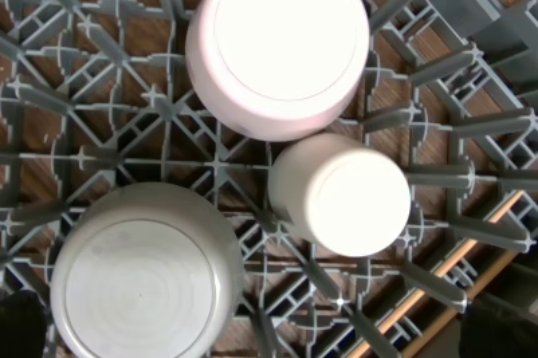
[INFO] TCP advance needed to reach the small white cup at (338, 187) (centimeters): 12
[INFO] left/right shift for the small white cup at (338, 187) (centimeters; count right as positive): 4
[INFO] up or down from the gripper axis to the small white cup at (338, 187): down
